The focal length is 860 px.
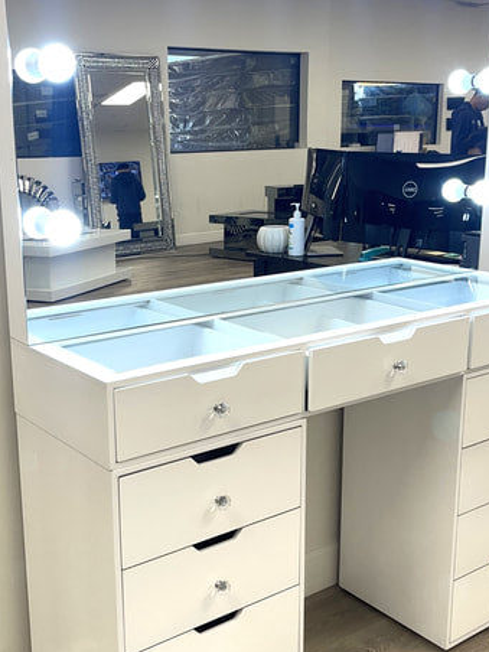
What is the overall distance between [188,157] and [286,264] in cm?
43

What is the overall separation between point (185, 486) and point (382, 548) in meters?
0.94

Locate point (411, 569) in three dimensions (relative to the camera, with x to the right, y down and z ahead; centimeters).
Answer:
(45, 65, 227)

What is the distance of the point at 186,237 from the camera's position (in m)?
2.00

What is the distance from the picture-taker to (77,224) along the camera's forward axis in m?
1.81

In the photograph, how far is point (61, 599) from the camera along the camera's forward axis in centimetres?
179

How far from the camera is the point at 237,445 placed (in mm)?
1684

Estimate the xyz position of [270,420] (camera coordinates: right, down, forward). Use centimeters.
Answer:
(5, 19, 171)

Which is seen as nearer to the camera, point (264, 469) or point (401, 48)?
point (264, 469)

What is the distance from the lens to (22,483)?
186 cm

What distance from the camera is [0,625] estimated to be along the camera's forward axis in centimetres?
194

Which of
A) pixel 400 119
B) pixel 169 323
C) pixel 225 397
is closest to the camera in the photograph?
pixel 225 397

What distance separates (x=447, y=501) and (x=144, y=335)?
876mm

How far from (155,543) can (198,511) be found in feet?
0.34

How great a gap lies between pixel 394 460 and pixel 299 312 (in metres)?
0.48

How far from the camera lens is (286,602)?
1838mm

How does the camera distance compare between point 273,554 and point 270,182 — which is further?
point 270,182

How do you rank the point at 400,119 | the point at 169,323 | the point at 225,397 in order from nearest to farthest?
1. the point at 225,397
2. the point at 169,323
3. the point at 400,119

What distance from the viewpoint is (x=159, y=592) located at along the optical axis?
1.62 m

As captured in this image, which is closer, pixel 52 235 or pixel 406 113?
pixel 52 235

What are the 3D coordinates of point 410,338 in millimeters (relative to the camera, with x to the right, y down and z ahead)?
(370, 27, 1900)

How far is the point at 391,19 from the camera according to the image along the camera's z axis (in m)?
2.23

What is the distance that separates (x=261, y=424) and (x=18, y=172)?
69cm
